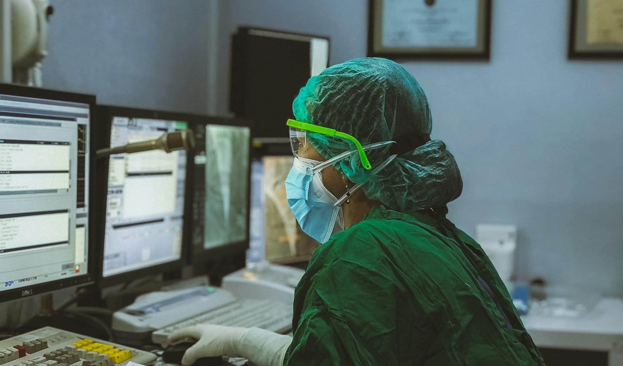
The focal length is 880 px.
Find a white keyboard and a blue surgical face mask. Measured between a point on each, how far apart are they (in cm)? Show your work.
White keyboard: pixel (237, 318), depth: about 177.0 cm
Blue surgical face mask: pixel (317, 196), depth: about 153.7 cm
Gap in the image plane: about 29.4 cm
Depth gap = 177.0 - 153.7 = 23.3 cm
Straight-line distance = sqrt(gap in the image plane^2 + depth gap^2) = sqrt(29.4^2 + 23.3^2) = 37.5 cm
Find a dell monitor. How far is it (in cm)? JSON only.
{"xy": [141, 197], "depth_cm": 179.5}
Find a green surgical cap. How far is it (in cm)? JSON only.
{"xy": [379, 120], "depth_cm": 143.6}
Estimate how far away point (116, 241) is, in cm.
173.4
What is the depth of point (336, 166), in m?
1.499
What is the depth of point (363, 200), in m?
1.512
